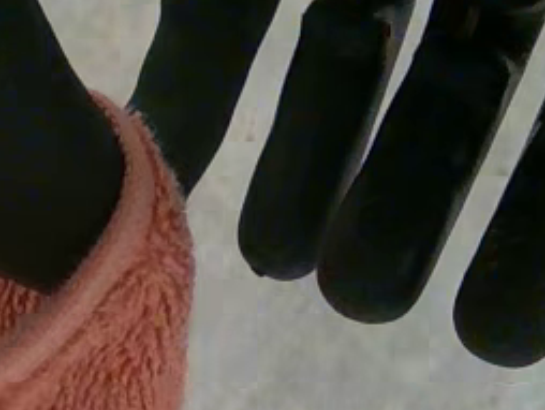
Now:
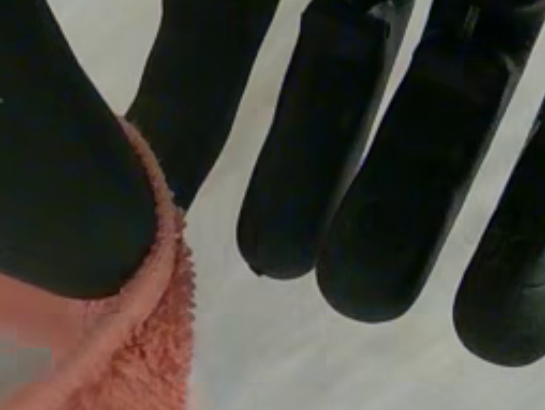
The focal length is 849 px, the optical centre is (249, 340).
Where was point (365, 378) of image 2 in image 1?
out of view
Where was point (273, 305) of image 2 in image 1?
[457, 392]
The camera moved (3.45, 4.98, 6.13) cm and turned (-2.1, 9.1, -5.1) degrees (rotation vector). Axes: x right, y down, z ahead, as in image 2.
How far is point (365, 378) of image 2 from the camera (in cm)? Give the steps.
Same point in image 1: out of view, so can't triangulate
Estimated depth ~ 58.1 cm
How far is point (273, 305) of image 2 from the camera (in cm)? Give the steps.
Same point in image 1: (457, 392)
Lens distortion: small
Corrected for the turn = (457, 392) rotated by (2.1, -9.1, 5.1) degrees = (314, 372)
Parallax in y = 372 - 305 = 67 px
Pixels from centre = 372 - 340 = 32 px
Depth = (focal length * move down - pixels from centre * move ahead) / parallax = (849 * 4.98 - 32 * 6.13) / 67 = (4228.02 - 196.16) / 67 = 4031.86 / 67 = 60.2 cm
